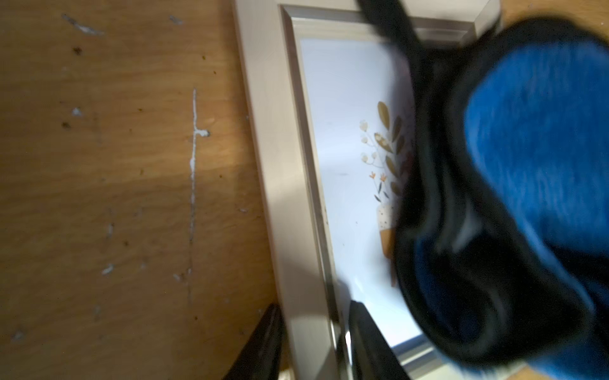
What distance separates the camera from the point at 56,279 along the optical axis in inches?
3.00

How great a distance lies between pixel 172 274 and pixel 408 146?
4.78 inches

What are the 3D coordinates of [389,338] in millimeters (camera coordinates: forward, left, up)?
(104, -40, -68)

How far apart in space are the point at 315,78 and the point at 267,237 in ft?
0.238

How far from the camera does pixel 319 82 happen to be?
0.100 m

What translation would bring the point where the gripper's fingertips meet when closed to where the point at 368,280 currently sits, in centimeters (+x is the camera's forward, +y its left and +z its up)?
(0.7, -2.9, 1.0)

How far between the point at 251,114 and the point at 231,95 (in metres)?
0.018

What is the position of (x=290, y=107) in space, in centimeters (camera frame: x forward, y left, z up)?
(9.1, 0.7, 3.3)

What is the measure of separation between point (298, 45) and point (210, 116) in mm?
50

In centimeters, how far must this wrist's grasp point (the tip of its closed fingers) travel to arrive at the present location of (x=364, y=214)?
4.9

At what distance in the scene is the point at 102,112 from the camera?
82 mm

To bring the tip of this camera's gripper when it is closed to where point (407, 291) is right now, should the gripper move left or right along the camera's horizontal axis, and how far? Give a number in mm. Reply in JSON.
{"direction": "right", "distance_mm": 43}

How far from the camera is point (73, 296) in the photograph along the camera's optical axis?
0.077 metres

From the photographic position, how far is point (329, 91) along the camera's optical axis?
0.332 ft

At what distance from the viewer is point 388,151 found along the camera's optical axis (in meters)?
0.108

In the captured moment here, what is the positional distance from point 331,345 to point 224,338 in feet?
0.148

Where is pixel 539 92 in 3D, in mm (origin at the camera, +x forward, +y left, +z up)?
(78, -85, 34)

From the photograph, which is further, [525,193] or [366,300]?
[366,300]

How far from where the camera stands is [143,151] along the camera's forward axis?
8.6 centimetres

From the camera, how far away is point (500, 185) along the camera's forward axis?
7.8 centimetres

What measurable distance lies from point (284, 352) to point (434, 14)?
0.547ft

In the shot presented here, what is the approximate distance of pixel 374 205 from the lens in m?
0.106

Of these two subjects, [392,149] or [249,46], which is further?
[392,149]

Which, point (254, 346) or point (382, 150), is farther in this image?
point (382, 150)
